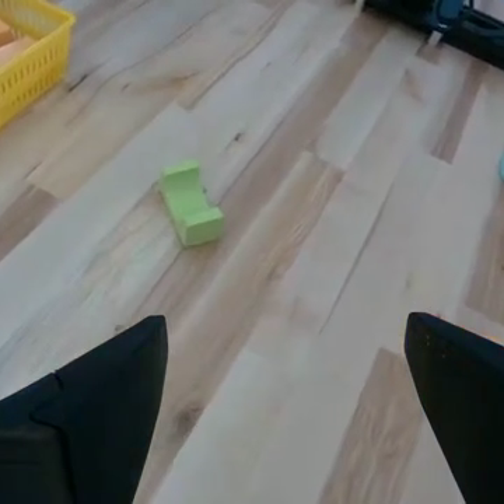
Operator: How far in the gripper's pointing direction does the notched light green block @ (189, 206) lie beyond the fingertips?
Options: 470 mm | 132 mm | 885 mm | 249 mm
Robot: 249 mm
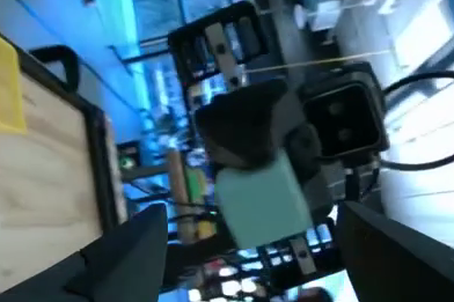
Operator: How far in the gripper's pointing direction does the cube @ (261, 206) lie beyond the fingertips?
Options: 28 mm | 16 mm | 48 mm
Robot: 48 mm
